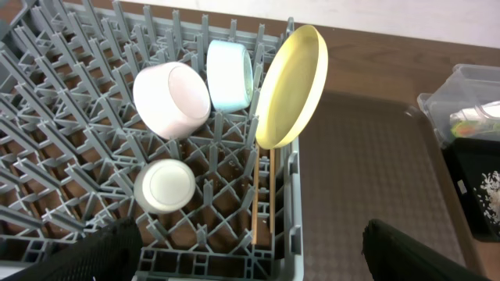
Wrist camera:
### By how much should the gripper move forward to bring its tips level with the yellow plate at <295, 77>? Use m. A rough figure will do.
0.32

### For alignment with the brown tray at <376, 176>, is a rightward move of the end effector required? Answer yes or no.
Yes.

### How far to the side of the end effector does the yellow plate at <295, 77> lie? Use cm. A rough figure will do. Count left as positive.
-7

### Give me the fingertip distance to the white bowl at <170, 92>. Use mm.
280

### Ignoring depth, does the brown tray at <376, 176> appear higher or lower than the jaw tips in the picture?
Higher.

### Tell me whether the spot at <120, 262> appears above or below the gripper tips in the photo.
Below.

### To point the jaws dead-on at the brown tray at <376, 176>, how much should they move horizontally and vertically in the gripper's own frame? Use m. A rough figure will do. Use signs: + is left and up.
[-0.22, -0.18]

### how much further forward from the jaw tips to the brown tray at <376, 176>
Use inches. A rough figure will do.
12

